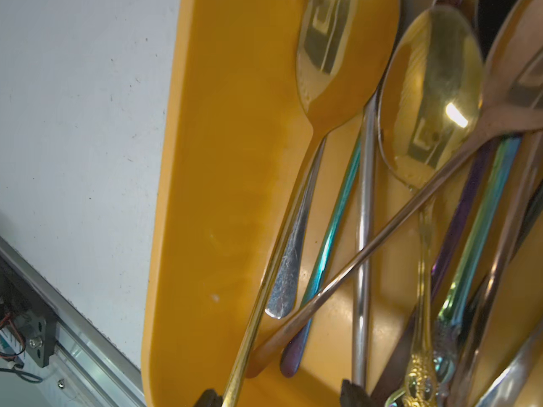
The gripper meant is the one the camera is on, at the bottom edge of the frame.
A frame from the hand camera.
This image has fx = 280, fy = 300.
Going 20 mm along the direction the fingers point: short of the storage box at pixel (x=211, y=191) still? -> Yes.
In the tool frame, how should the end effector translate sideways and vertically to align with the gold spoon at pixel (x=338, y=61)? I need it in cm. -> 2.5 to the right / 9.5 up
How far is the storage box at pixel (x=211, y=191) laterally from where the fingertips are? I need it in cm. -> 2.4 to the left
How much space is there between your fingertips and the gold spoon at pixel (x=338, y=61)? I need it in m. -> 0.114
